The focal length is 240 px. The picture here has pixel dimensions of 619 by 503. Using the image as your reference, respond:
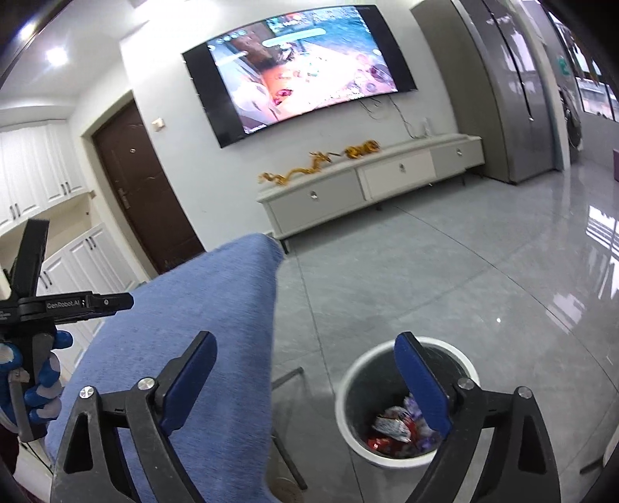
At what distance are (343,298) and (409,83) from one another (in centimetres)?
168.9

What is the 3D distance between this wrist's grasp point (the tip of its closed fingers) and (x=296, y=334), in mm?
827

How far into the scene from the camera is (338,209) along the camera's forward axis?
1490 mm

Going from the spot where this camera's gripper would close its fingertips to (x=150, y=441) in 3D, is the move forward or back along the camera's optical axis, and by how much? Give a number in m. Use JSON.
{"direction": "back", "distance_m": 0.086}

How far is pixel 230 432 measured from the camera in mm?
173

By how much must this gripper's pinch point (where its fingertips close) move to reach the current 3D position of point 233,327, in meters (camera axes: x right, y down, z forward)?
(-0.097, 0.040, 0.171)

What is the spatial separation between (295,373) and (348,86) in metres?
1.735

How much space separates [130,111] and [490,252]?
3.191 meters

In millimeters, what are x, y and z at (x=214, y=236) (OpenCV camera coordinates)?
(-719, -259, 1757)

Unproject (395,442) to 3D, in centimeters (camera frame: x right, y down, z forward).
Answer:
(17.4, 33.6, 34.9)

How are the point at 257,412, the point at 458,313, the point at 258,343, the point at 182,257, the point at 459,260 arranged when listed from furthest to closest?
the point at 182,257, the point at 459,260, the point at 458,313, the point at 258,343, the point at 257,412

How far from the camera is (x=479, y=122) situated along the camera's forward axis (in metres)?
1.244

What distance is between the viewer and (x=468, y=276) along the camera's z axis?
81.4cm

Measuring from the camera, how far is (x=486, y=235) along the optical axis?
96.8 cm

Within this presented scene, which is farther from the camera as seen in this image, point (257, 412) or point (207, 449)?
point (257, 412)

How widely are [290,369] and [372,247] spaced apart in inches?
31.57

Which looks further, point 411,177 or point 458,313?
point 411,177

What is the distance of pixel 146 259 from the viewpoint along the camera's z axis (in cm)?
225.5

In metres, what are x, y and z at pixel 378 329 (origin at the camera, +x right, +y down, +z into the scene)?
(0.257, 0.211, 0.795)

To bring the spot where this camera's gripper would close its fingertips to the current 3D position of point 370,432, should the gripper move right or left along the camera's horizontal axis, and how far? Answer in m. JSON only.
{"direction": "right", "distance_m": 0.130}

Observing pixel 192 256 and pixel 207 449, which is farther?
pixel 192 256

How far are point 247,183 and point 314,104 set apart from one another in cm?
73.6

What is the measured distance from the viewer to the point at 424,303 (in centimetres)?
81.0

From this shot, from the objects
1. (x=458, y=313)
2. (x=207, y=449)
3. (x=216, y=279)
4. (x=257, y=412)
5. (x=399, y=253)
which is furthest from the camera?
(x=399, y=253)

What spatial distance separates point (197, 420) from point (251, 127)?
1606mm

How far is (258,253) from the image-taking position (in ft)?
1.609

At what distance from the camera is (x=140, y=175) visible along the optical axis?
1901 millimetres
